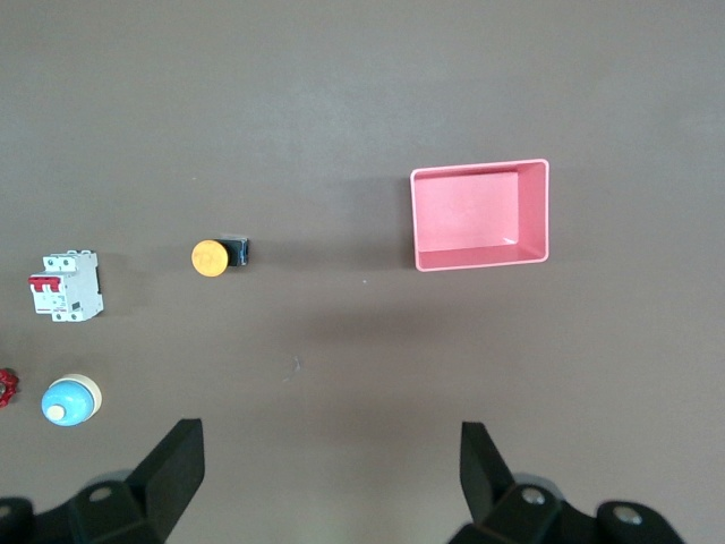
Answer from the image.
Query: If air were blown at the yellow button @ <210, 257> from the outside inward toward the photo's middle, which way would the yellow button @ <210, 257> be pushed, left or right?
A) left
B) right
Result: B
Query: Between the pink-red box @ <479, 214> and the image centre, which has the smaller pixel x-coordinate, the centre or the object?
A) the object
B) the centre
Result: B
